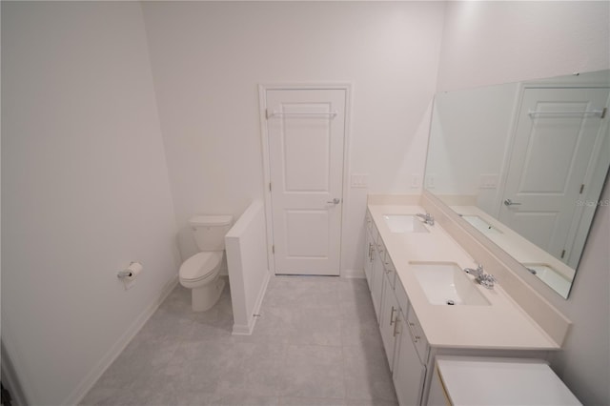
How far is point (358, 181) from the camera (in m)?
2.644
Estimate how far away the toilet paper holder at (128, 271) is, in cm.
204.7
